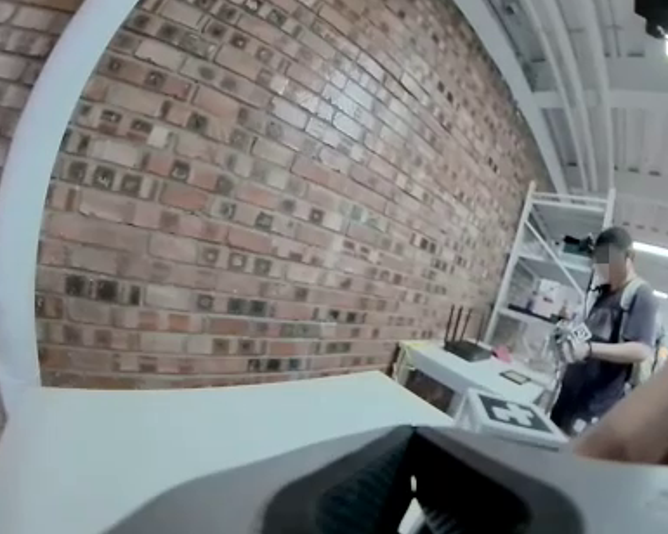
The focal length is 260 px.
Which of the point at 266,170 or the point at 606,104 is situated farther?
the point at 606,104

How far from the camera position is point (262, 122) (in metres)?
0.684

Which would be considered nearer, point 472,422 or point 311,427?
point 472,422

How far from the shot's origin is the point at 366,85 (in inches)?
31.87

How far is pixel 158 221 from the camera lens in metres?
0.606

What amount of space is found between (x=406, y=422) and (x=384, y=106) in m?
0.990

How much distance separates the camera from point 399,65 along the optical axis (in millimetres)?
852

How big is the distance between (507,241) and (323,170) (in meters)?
1.495

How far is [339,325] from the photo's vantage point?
943mm

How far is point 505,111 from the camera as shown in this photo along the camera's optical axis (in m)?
1.296

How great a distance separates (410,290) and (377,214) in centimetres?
38.9

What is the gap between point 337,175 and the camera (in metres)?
0.834

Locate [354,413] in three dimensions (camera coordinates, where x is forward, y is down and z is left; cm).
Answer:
(50.3, 30.9, -3.4)

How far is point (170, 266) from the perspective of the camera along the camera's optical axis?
25.12 inches

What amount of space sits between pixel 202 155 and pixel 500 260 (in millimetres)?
1776

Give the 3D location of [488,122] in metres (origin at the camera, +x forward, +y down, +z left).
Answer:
(1.212, -0.841, -0.810)

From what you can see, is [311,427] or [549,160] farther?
[549,160]
